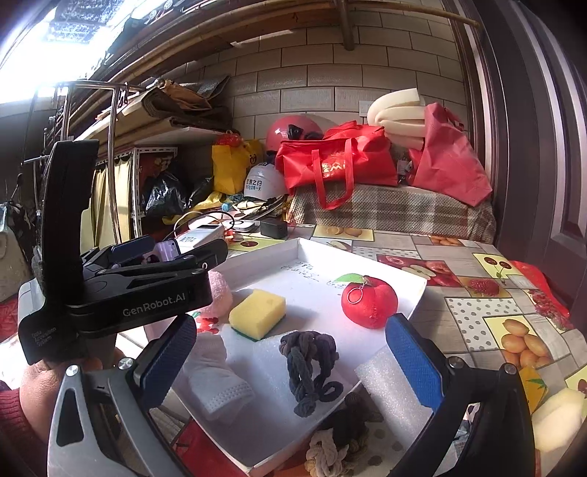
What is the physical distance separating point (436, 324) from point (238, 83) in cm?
136.6

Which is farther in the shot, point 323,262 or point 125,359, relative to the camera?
point 323,262

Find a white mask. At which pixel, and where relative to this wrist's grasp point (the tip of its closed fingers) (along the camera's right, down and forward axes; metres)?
(217, 382), offset (-0.055, 0.060, 0.009)

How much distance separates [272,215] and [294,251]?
0.464 metres

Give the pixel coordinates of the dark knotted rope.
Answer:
(310,367)

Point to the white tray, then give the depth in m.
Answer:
[418, 294], 0.257 m

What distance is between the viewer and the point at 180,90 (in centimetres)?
70.1

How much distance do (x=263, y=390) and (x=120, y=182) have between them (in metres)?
1.188

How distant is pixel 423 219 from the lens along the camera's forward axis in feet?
2.139

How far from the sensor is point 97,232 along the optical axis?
3.457 feet

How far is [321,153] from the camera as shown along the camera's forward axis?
2.348 feet

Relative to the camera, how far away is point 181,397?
0.122 meters

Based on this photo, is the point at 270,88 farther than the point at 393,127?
Yes

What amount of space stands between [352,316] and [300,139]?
0.751 meters

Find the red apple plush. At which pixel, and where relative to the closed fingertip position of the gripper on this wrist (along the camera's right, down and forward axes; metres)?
(369,301), offset (0.084, 0.020, 0.102)

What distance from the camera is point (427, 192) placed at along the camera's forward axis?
621mm

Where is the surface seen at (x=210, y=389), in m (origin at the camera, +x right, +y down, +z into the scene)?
(-0.057, 0.100, 0.131)

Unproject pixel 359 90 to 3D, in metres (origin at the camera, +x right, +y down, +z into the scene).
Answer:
(0.329, -0.758, 0.855)

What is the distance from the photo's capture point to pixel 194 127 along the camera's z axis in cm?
75.5

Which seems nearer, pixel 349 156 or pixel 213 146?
pixel 349 156

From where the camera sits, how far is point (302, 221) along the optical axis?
800 mm

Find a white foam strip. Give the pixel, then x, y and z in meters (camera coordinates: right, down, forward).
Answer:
(393,389), at (0.067, 0.091, 0.116)
